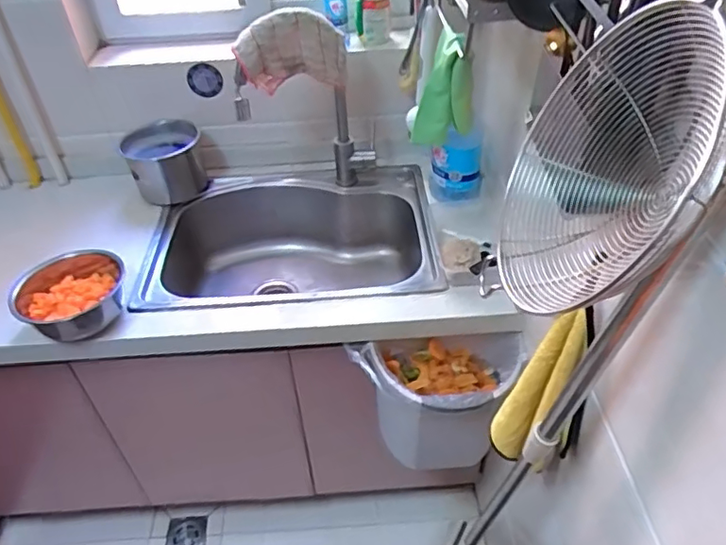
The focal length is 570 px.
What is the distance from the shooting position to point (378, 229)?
1.31 metres

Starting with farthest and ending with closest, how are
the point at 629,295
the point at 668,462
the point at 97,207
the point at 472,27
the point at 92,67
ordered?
the point at 97,207 > the point at 92,67 > the point at 472,27 > the point at 668,462 > the point at 629,295

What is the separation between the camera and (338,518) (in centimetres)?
148.0

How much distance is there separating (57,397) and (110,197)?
0.46 metres

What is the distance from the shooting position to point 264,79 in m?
1.02

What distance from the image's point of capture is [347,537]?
1.46m

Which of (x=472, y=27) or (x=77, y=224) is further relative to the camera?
(x=77, y=224)

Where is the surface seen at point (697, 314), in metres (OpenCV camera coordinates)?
(0.302, 0.037, 0.515)

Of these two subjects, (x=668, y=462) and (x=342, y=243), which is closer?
(x=668, y=462)

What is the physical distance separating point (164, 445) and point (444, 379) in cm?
67.1

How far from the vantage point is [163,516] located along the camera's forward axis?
147.9 cm

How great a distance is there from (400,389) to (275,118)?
655mm

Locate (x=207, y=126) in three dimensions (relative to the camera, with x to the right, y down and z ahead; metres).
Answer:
(-0.354, -0.333, 1.280)

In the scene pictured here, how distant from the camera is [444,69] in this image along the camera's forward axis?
0.81 meters

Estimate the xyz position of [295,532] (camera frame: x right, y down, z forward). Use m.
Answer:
(-0.174, 0.674, 1.474)

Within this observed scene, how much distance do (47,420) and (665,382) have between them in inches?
45.43

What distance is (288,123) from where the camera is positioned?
1255 millimetres

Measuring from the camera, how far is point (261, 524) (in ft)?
4.85

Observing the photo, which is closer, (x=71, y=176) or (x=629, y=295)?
(x=629, y=295)

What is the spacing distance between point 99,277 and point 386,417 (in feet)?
1.90

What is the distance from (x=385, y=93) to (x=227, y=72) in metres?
0.37

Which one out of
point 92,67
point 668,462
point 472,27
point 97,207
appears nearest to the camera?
point 668,462

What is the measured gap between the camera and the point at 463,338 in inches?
42.88
